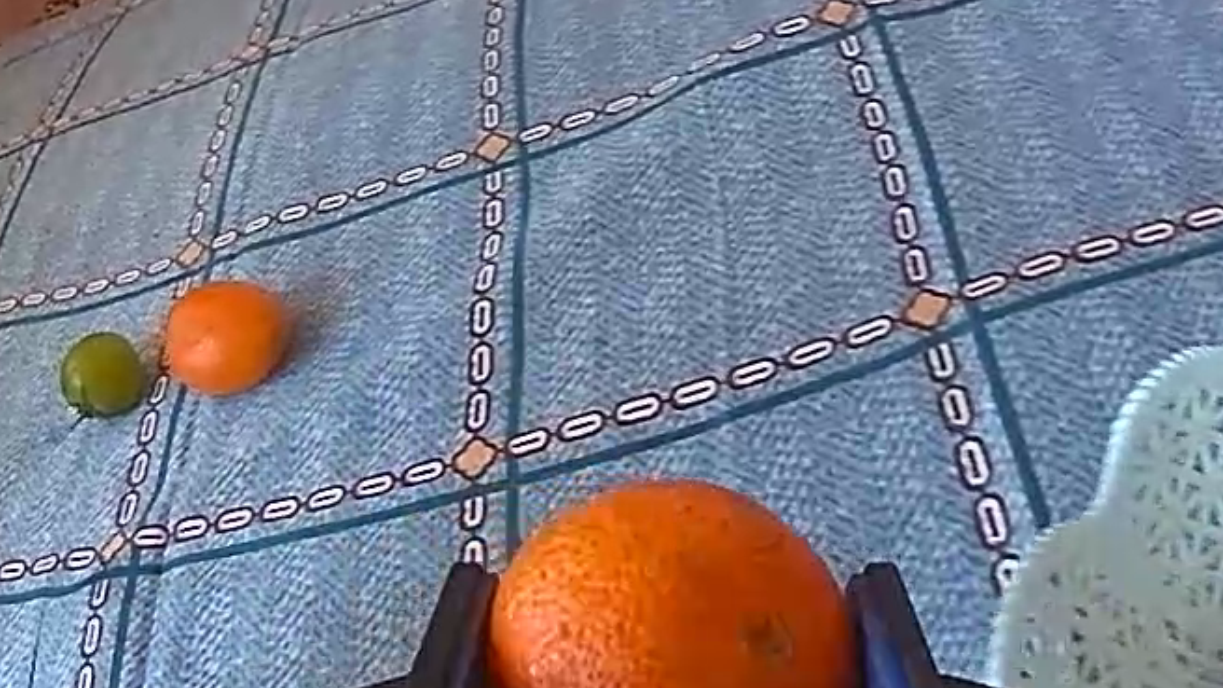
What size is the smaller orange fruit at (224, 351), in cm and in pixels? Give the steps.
Physical size ≈ 3.6 cm
Endpoints: (224, 280), (224, 394)
Size in pixels = 394 - 280 = 114 px
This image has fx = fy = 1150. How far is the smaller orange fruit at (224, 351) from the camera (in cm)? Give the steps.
Distance = focal length · physical size / size in pixels = 1150 · 3.6 / 114 = 36.3 cm
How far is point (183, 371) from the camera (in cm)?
34.5
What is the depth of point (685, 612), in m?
0.10
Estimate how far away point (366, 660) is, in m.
0.28
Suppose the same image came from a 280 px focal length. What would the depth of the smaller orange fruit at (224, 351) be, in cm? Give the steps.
Distance = focal length · physical size / size in pixels = 280 · 3.6 / 114 = 8.8 cm
